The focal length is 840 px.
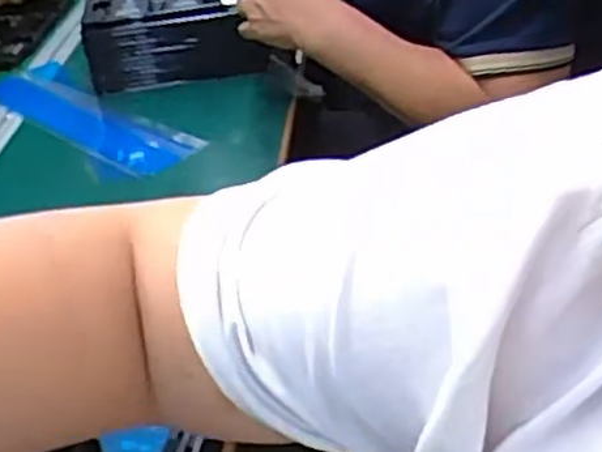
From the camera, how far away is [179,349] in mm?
321

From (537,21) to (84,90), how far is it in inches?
20.59

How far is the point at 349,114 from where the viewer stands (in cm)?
105.0

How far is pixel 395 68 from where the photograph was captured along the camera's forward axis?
0.77m

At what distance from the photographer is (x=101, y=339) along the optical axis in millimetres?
299

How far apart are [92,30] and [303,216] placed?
701mm

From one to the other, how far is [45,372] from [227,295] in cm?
7.0

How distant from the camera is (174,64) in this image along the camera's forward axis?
93.7cm

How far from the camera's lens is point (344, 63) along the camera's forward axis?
803mm

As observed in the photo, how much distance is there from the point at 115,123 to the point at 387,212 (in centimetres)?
66.9

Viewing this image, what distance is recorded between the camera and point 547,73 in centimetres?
70.7

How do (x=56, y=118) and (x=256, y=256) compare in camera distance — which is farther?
(x=56, y=118)

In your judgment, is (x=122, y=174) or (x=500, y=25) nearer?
(x=500, y=25)

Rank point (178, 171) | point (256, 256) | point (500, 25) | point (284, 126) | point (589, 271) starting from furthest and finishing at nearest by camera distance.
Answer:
point (284, 126)
point (178, 171)
point (500, 25)
point (256, 256)
point (589, 271)

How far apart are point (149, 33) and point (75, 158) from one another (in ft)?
0.56

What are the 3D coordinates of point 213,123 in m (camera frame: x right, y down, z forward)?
(-0.093, -0.109, 0.890)

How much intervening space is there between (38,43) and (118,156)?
1.093ft

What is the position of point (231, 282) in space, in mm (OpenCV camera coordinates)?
(-23, 19, 274)

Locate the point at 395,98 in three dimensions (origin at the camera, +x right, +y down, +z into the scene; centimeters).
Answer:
(8.7, -11.8, 77.5)

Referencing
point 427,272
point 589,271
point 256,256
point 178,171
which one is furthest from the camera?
point 178,171

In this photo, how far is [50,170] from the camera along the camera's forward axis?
2.695ft

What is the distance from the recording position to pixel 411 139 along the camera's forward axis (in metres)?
0.27

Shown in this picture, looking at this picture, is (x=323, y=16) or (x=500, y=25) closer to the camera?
(x=500, y=25)
